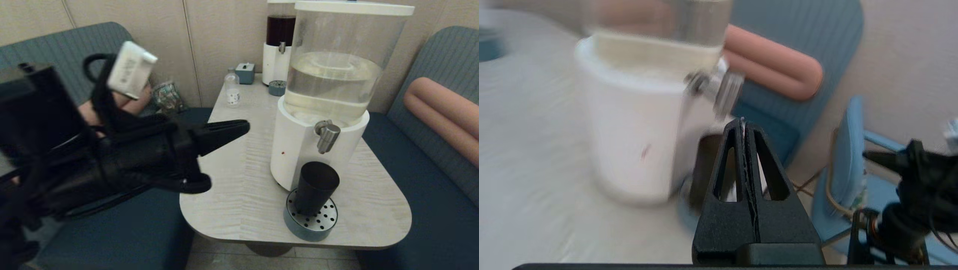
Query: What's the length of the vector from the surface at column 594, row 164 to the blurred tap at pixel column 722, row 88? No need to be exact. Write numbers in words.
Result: thirty-five centimetres
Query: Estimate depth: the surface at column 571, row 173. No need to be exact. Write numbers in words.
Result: forty-eight centimetres
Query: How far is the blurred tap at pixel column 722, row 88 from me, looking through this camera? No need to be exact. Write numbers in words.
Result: thirty centimetres
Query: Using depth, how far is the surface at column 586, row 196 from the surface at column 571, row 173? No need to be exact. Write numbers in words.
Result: seven centimetres
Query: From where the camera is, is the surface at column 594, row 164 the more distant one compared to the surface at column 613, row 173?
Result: yes
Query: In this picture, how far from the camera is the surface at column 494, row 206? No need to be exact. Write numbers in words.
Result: forty centimetres
